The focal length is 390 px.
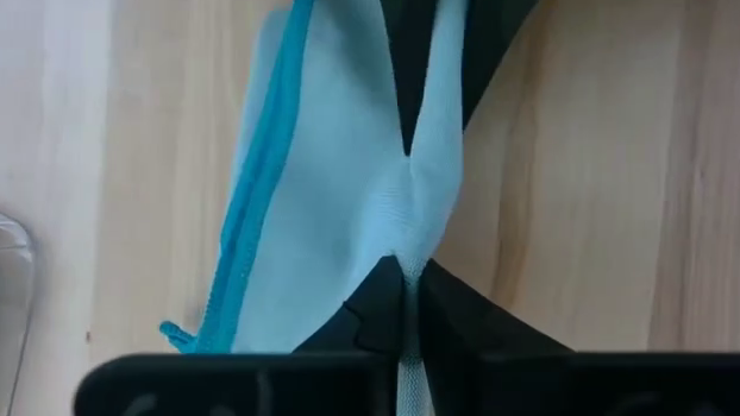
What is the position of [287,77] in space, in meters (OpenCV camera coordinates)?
(-0.033, -0.051, 0.152)

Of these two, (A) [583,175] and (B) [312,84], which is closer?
(A) [583,175]

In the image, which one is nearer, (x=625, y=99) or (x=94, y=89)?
(x=625, y=99)

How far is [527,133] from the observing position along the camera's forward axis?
126mm

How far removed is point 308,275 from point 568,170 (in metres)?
0.099

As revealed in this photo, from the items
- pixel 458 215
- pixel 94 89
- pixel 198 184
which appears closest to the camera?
pixel 458 215

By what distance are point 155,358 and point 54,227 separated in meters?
0.217

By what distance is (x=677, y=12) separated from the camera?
11.3cm

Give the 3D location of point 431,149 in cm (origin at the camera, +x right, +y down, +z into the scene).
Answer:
(1.8, -1.7, 11.3)

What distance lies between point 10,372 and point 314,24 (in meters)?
0.244

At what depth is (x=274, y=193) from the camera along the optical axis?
15.5 centimetres

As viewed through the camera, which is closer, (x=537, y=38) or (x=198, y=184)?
(x=537, y=38)

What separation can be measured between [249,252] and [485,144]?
0.101 m

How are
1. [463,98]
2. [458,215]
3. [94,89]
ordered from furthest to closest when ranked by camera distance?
[94,89] → [458,215] → [463,98]

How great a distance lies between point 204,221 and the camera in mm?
167

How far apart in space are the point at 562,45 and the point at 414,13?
0.056 m

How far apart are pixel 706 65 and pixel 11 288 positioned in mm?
320

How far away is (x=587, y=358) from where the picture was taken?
35 millimetres

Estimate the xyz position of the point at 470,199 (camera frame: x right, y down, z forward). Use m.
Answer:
(0.034, -0.003, 0.132)

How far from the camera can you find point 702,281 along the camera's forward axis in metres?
0.111

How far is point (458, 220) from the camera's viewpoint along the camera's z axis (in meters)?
0.133

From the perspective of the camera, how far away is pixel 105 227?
18.6 cm

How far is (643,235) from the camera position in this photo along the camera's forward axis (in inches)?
4.54
